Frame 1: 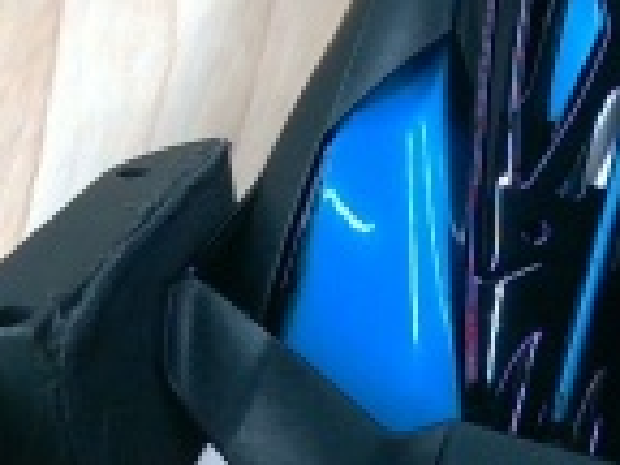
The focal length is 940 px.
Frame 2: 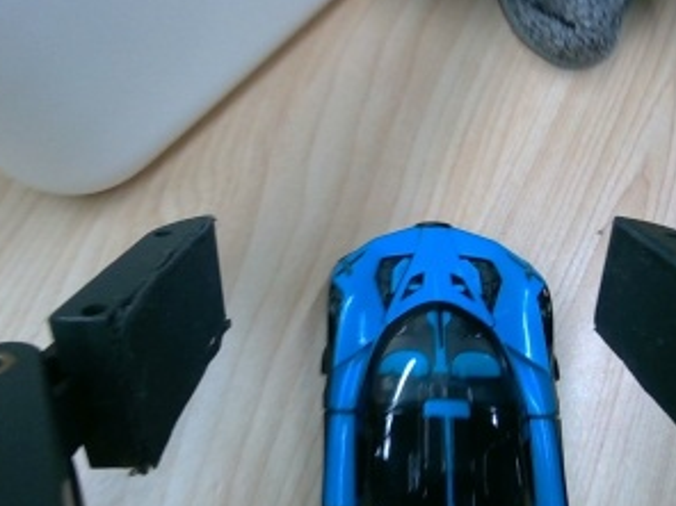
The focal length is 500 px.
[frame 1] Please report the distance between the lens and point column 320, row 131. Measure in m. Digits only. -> 0.088
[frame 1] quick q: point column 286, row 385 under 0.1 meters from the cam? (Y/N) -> Y
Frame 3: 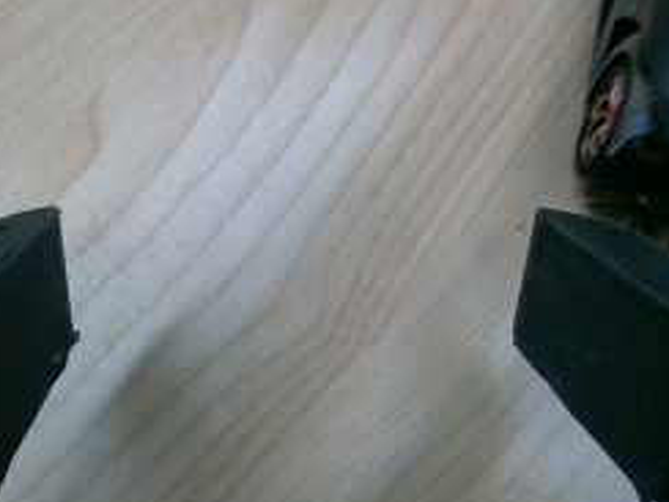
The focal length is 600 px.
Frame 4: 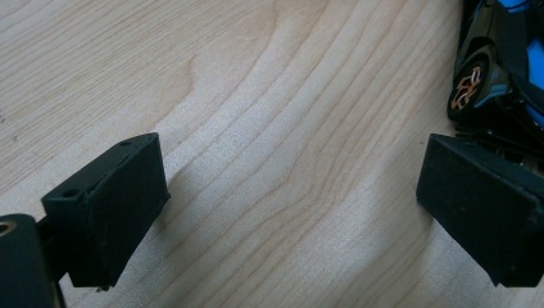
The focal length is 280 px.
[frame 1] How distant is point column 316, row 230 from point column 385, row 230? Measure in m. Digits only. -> 0.006
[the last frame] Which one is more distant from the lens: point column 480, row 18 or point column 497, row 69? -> point column 480, row 18
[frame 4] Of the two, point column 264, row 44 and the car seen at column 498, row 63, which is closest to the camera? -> car seen at column 498, row 63
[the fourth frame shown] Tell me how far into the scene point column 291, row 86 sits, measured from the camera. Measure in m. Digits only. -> 0.115
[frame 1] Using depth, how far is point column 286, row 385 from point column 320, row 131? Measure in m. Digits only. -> 0.024
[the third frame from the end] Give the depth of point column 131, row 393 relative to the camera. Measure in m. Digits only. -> 0.073
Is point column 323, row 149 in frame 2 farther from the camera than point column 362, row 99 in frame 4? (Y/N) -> Y
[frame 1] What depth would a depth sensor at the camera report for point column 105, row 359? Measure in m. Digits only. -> 0.077
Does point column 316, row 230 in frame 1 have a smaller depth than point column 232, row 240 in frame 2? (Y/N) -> Y
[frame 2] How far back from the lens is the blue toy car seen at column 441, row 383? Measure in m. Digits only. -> 0.128
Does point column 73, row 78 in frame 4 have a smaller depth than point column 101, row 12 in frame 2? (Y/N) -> Y
